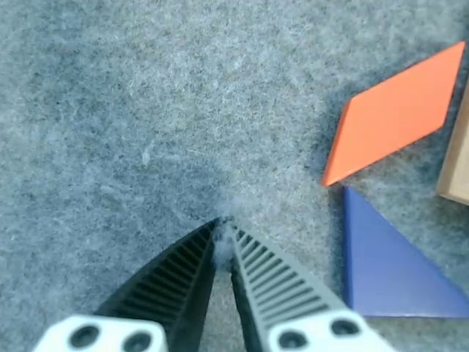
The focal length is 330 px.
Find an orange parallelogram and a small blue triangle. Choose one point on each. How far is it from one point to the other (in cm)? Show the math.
Orange parallelogram: at (404, 108), depth ≈ 12.1 cm
Small blue triangle: at (391, 280), depth ≈ 11.7 cm
Difference in the image plane ≈ 6.2 cm
Depth difference = 12.1 - 11.7 = 0.4 cm
Distance = √(difference in the image plane² + depth difference²) = √(6.2² + 0.4²) = 6.2 cm
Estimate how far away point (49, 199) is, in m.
0.14
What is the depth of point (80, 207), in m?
0.14
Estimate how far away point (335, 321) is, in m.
0.07
